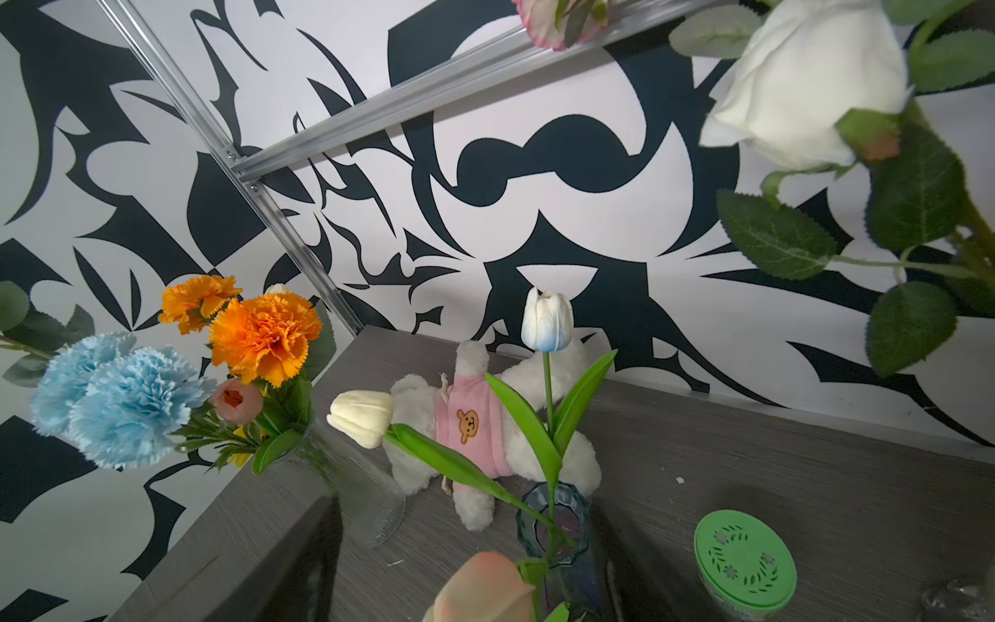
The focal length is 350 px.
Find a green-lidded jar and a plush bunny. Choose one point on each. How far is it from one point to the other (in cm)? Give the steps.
Green-lidded jar: pixel (746, 559), depth ≈ 28.5 cm
Plush bunny: pixel (468, 426), depth ≈ 44.2 cm
Difference in the image plane ≈ 24.0 cm
Depth difference = 44.2 - 28.5 = 15.7 cm
Straight-line distance = √(difference in the image plane² + depth difference²) = √(24.0² + 15.7²) = 28.7 cm
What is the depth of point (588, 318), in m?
0.491
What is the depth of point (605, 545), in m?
0.070
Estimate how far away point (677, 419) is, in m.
0.433
